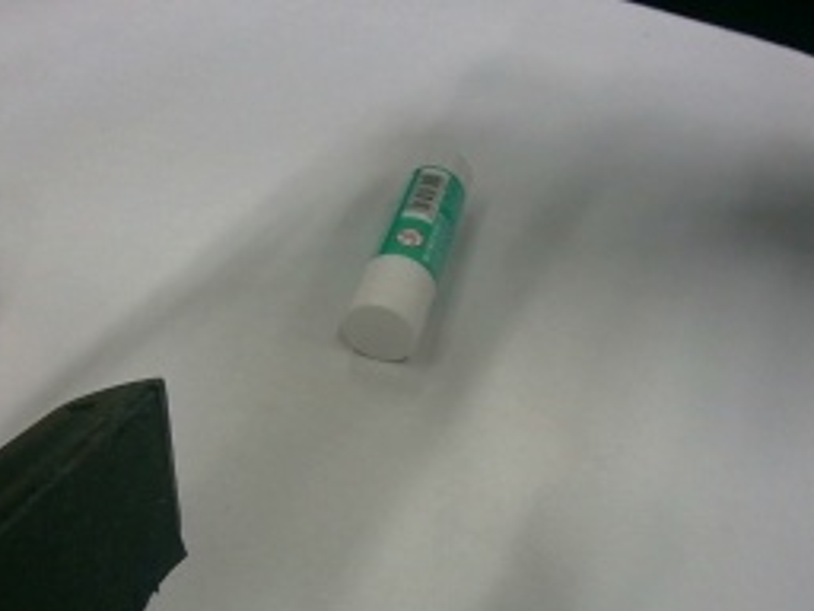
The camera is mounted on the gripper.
The glue stick has a depth from the camera of 23 centimetres.
